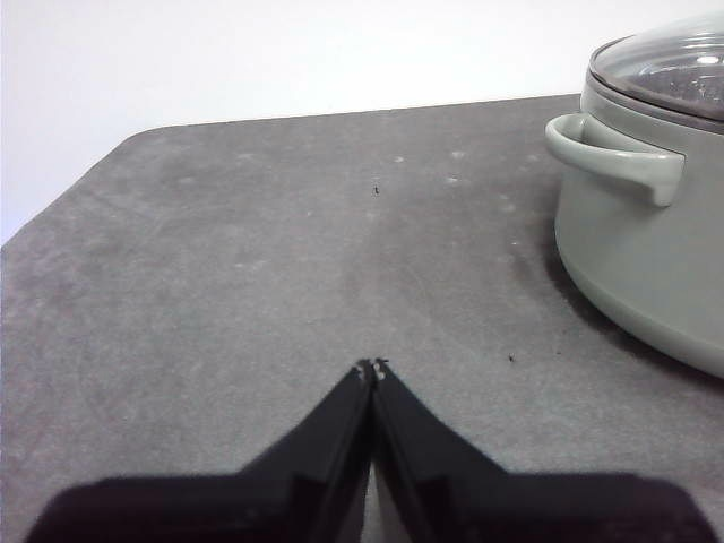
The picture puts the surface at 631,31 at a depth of 72 centimetres.
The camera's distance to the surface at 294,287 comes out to 38 centimetres.
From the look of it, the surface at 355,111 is 76 centimetres from the camera.
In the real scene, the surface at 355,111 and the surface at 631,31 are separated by 40 centimetres, point to point.
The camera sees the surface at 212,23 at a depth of 69 centimetres.
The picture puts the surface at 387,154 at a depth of 60 centimetres.
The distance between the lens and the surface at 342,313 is 35 centimetres.
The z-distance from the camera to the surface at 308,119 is 75 centimetres.
